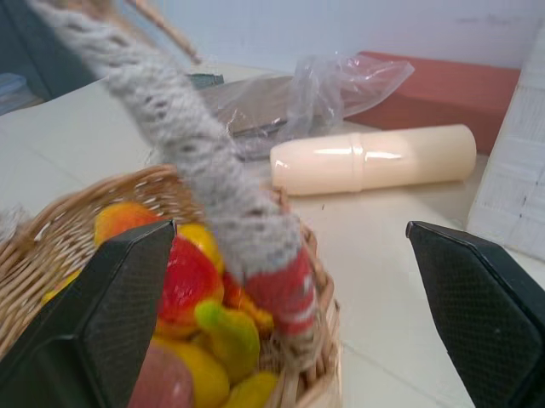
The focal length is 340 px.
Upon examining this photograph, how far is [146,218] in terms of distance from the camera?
20.3 centimetres

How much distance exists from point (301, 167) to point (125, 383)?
272 millimetres

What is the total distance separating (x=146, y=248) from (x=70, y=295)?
21 mm

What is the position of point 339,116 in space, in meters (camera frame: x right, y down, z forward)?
(0.084, -0.102, 0.393)

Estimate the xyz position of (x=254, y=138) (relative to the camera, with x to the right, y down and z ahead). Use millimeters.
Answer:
(-16, -77, 402)

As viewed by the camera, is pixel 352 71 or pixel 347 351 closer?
pixel 347 351

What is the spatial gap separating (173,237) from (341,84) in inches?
13.96

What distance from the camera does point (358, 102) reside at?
400 mm

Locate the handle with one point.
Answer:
(204, 169)

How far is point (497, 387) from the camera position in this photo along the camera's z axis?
0.207 feet

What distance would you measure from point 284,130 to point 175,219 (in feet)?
0.65

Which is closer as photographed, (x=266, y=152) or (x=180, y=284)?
(x=180, y=284)

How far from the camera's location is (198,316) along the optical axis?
16.1 cm

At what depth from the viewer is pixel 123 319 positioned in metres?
0.07

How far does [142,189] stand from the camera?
244 millimetres

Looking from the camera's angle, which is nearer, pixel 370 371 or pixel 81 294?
pixel 81 294

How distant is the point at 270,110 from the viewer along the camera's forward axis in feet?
1.48

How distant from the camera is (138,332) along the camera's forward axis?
7.3 cm
